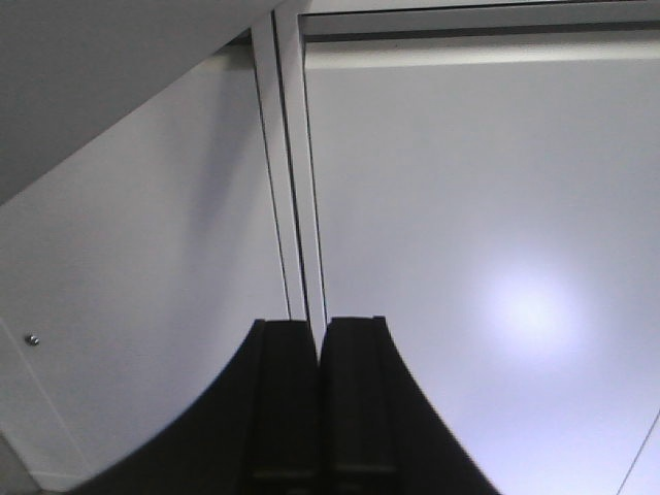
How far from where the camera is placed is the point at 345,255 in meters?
0.564

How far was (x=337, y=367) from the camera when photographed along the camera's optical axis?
0.299 ft

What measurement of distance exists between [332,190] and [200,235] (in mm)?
160

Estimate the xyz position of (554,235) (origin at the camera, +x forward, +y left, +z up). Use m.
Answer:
(0.518, -0.239, -0.011)

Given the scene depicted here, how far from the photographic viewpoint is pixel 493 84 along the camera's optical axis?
436 mm

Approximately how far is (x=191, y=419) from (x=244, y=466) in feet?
0.044

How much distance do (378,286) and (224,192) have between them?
206mm

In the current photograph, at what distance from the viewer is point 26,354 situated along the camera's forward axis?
2.402 feet

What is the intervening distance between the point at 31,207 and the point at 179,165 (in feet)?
0.638

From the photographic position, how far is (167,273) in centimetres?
60.6

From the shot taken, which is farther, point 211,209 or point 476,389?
point 476,389

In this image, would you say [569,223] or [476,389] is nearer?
[569,223]

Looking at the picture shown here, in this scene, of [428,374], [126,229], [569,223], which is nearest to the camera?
[569,223]

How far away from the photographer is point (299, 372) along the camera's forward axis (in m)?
0.092

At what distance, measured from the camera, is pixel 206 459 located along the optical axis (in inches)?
2.65

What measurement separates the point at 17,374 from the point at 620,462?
880 mm

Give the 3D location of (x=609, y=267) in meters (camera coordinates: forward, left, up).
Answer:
(0.535, -0.304, -0.045)

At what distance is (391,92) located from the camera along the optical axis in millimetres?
449

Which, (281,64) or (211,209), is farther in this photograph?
(211,209)

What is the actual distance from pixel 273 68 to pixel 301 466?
0.414 m

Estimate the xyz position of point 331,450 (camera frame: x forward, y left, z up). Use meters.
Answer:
(0.073, -0.002, -0.032)

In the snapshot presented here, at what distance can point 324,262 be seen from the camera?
0.574 m

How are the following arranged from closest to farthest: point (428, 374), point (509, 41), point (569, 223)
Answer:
1. point (509, 41)
2. point (569, 223)
3. point (428, 374)
